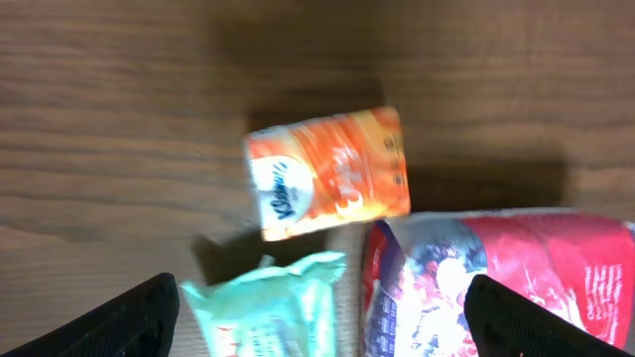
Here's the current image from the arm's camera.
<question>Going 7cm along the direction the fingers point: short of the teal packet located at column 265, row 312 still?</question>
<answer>No.</answer>
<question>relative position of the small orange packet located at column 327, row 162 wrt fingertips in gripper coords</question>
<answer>0.5cm right, 1.6cm up and 6.2cm forward from the fingertips.</answer>
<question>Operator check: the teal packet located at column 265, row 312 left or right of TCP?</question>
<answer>My answer: left.</answer>
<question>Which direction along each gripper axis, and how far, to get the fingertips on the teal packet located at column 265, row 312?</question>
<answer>Using the gripper's own axes, the move from the fingertips to the teal packet located at column 265, row 312 is 2.4cm left, 4.9cm down and 3.6cm forward.</answer>
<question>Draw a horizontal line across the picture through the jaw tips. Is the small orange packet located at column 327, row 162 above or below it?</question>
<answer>In the picture, the small orange packet located at column 327, row 162 is above the jaw tips.</answer>
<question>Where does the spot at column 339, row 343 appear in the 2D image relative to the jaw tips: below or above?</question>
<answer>The spot at column 339, row 343 appears below the jaw tips in the 2D image.</answer>
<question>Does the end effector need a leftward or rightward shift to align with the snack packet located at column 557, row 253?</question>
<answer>Right, judging by the image.</answer>
